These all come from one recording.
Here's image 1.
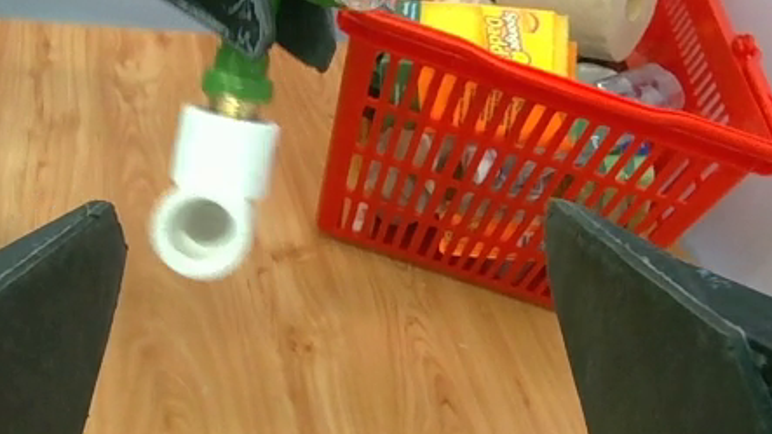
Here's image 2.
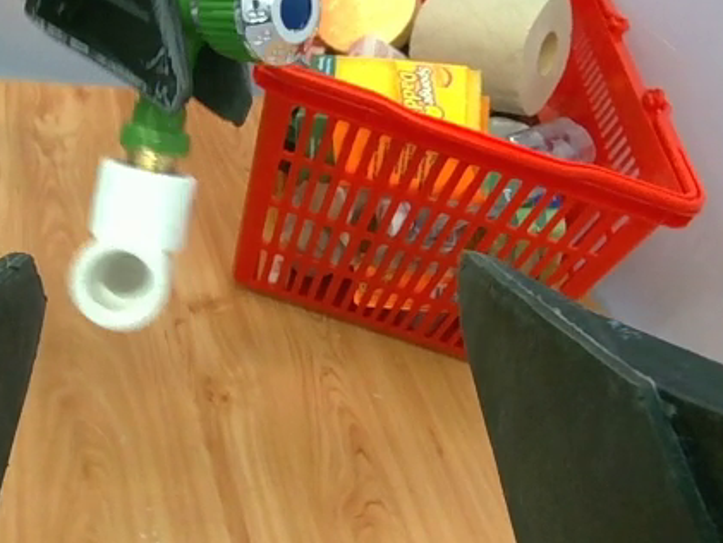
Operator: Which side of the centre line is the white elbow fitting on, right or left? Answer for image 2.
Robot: left
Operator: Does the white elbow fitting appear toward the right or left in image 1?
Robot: left
